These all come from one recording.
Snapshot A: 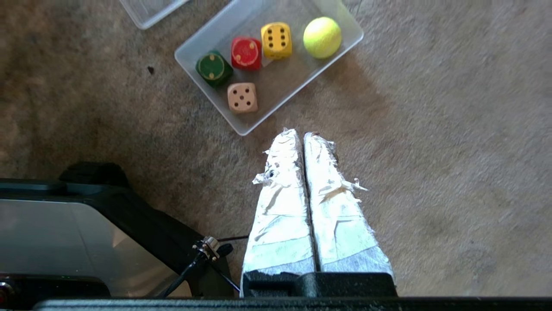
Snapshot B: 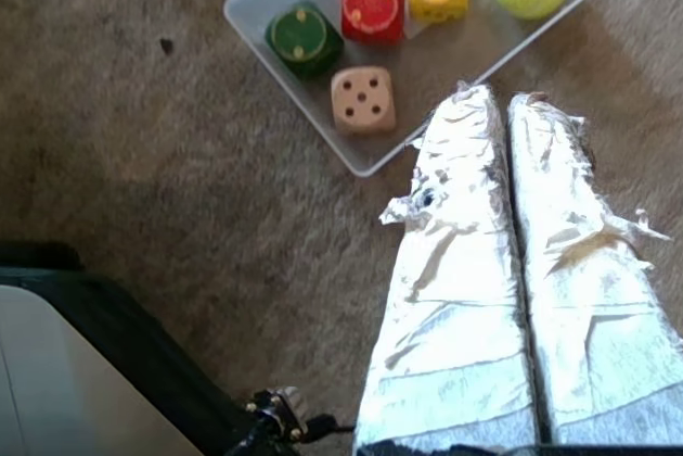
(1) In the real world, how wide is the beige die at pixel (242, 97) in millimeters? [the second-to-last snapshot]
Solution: 51 mm or so.
